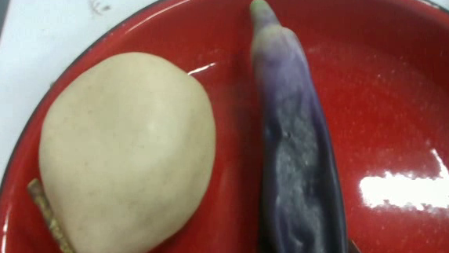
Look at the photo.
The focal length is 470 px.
- Which should a helper touch first if told to work through the objects from left to right in this photo, the potato or the eggplant?
- the potato
- Hauling the eggplant over to the potato, which side of the eggplant is the trailing side, left or right?
- right
